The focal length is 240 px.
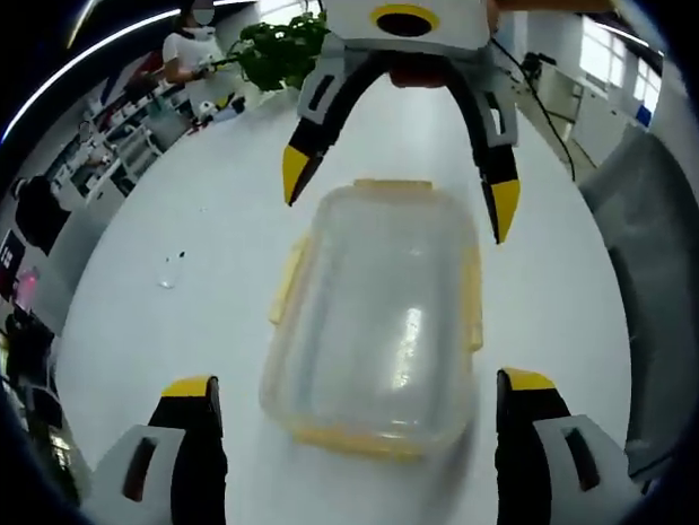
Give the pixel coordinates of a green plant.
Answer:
(278, 45)

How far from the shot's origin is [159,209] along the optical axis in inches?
15.53

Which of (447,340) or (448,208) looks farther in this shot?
(448,208)

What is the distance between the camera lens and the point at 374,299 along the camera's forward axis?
0.206 metres

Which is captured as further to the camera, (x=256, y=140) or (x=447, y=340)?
(x=256, y=140)

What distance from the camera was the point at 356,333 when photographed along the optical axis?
0.632ft

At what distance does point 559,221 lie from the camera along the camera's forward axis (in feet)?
0.697

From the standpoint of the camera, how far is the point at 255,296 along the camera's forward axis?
22.9cm

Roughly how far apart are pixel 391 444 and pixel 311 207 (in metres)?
0.261

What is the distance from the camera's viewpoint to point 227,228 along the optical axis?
0.297 meters

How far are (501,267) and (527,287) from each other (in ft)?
0.112

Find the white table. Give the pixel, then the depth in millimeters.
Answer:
[193, 220], 330 millimeters

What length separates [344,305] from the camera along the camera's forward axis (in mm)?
208

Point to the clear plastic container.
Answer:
[379,305]

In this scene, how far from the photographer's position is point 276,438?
0.151 meters

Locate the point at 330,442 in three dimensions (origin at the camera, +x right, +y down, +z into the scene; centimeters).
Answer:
(-1.6, 13.7, 14.6)

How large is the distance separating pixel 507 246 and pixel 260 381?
272 mm

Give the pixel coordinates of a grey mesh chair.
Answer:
(656, 277)

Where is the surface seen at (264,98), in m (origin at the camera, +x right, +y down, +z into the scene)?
(-0.309, -0.588, 0.675)

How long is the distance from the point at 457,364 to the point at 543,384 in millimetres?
99

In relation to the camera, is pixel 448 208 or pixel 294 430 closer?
pixel 294 430
